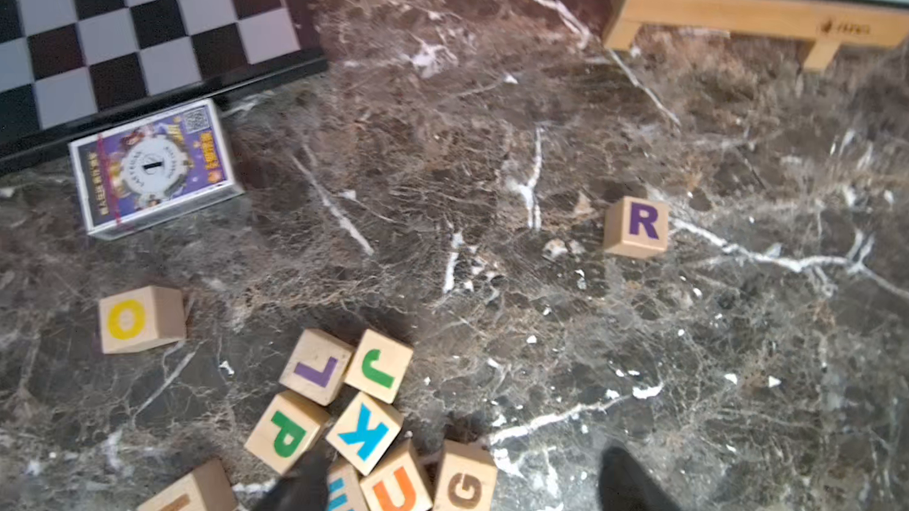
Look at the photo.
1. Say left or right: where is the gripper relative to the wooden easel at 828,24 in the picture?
left
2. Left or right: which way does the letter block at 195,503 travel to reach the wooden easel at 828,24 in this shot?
right
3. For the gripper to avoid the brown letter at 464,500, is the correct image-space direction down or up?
up
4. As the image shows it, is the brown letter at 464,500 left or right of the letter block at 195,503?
right
